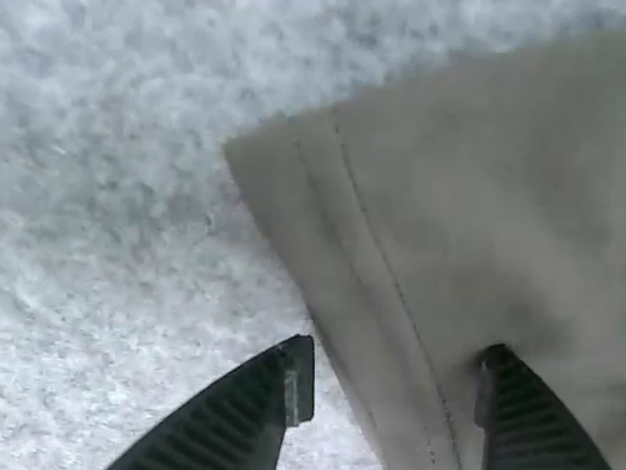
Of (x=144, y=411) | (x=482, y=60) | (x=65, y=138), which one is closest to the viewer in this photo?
(x=482, y=60)

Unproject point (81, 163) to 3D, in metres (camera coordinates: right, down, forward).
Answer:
(-0.042, -0.013, 0.106)

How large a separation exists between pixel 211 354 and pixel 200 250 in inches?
1.23

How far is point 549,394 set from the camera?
10.0cm

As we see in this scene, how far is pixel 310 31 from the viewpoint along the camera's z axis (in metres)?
0.085

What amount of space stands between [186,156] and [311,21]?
0.108 ft

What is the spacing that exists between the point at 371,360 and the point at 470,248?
3.8 cm

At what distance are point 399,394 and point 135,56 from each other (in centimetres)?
8.9

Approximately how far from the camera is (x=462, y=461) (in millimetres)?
140

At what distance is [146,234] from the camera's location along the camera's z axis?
0.374 feet

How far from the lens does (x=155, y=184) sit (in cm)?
10.6

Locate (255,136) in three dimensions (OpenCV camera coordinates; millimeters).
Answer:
(-10, -17, 97)

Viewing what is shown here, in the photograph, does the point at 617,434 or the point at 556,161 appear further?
the point at 617,434

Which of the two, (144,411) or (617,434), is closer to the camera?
(617,434)

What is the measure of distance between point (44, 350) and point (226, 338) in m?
0.048

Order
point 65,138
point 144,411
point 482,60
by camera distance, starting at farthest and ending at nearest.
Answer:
1. point 144,411
2. point 65,138
3. point 482,60

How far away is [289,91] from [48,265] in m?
0.068

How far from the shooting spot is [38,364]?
14.6cm

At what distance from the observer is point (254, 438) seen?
0.096 m

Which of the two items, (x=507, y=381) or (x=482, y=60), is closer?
(x=482, y=60)

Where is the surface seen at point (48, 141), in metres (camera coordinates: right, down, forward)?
(-0.047, -0.016, 0.105)

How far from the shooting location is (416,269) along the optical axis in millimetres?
107

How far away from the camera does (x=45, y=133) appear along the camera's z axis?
10.3 cm
